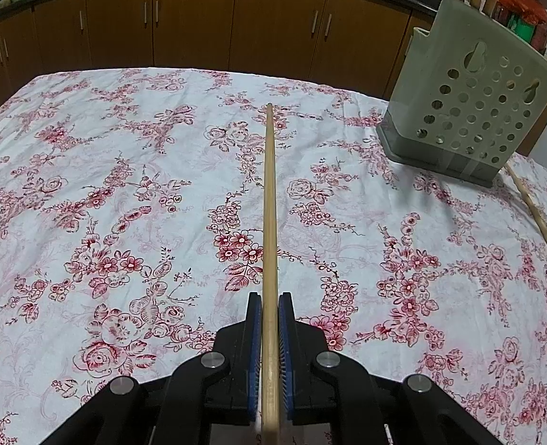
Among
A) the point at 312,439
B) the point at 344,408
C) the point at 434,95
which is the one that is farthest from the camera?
the point at 434,95

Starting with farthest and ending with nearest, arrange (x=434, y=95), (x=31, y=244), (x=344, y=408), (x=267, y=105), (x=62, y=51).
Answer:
(x=62, y=51)
(x=267, y=105)
(x=434, y=95)
(x=31, y=244)
(x=344, y=408)

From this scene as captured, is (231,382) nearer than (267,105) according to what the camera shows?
Yes

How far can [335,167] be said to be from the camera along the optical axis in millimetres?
206

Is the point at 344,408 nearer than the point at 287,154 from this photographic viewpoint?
Yes

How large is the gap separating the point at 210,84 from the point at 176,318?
234mm

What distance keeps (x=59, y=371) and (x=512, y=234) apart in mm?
327

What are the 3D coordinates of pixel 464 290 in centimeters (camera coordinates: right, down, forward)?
(11.8, 4.1, 15.1)

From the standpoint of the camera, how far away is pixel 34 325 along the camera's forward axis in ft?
0.33

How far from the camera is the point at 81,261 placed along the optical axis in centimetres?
12.7

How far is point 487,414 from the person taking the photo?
100 millimetres

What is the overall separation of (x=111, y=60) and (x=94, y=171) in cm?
144.3

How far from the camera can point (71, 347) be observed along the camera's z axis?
0.10 m

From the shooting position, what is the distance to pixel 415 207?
0.631ft

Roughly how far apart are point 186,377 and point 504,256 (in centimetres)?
23.1

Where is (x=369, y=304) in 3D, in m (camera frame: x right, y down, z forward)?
(0.048, 0.041, 0.138)

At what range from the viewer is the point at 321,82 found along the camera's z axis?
1.26m

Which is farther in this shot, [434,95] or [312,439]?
[434,95]

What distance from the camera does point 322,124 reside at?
24.2 centimetres

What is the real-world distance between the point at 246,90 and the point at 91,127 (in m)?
0.15

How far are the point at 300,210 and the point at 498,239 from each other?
0.558 feet

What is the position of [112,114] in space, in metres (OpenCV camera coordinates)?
(-0.139, -0.094, 0.215)

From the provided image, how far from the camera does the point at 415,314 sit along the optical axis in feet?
0.45
